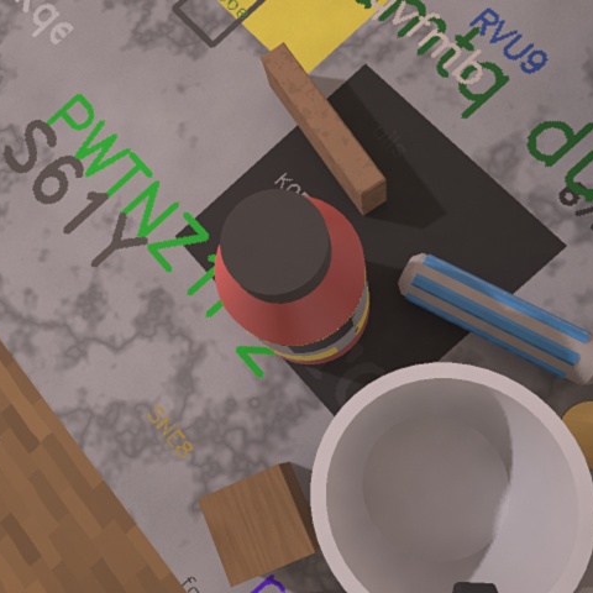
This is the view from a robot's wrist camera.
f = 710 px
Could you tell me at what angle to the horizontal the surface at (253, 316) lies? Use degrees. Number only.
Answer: 61
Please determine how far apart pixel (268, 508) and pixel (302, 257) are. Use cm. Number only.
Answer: 10
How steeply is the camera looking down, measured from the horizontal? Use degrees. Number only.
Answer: 77
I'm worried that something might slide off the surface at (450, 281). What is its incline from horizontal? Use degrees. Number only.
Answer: 7
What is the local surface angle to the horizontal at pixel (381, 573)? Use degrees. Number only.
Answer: 81
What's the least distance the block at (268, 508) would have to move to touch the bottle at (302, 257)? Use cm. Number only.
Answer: 4
